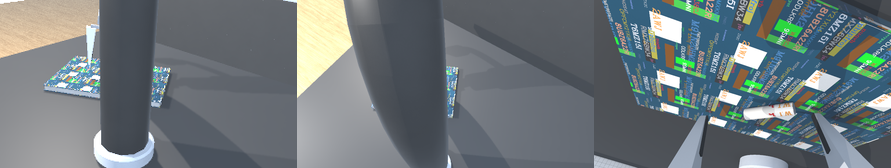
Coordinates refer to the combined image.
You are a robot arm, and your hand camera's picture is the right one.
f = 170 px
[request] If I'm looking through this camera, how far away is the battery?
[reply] Roughly 14.3 cm
